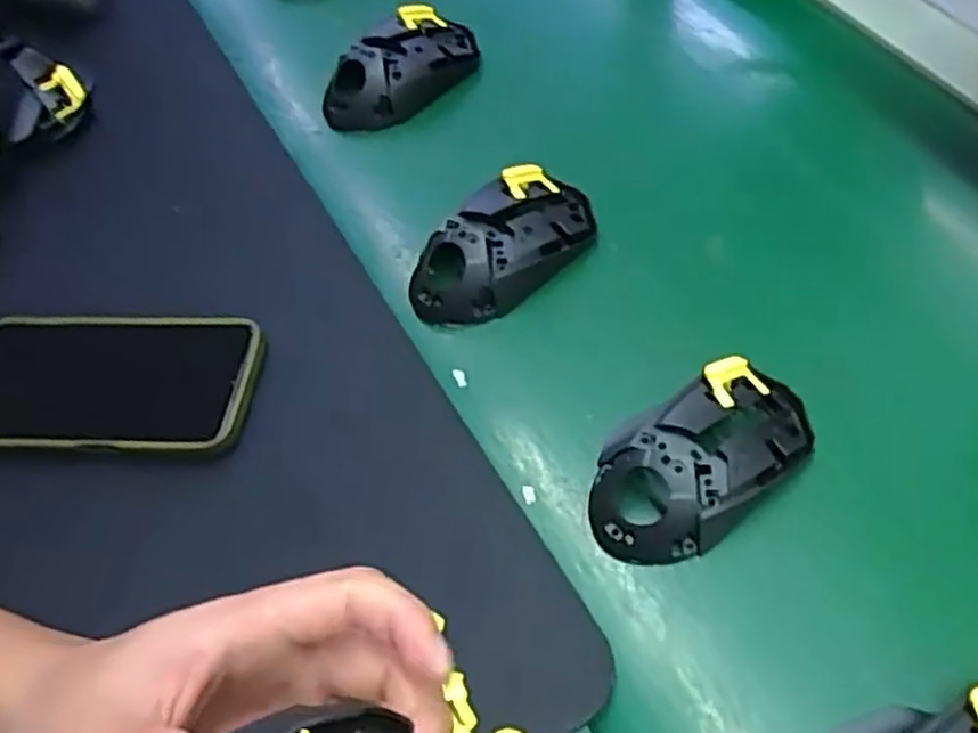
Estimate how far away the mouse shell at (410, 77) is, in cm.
56.9
